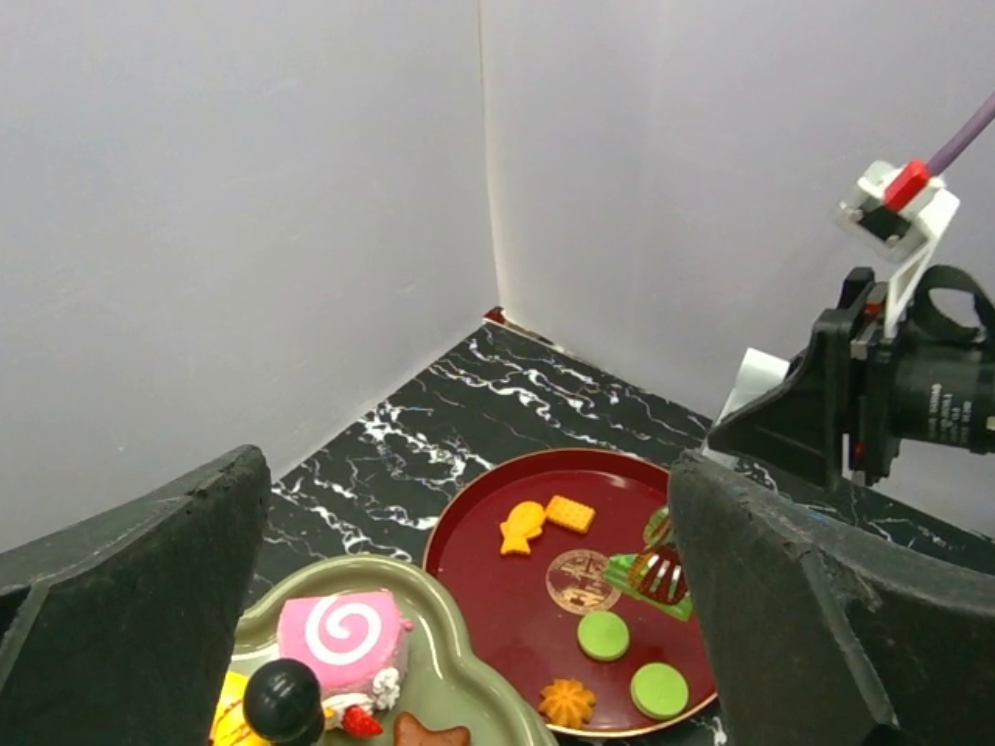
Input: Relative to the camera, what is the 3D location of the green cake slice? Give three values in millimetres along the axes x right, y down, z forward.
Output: (117, 152, 555)
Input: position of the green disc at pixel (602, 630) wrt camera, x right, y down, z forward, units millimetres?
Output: (110, 220, 588)
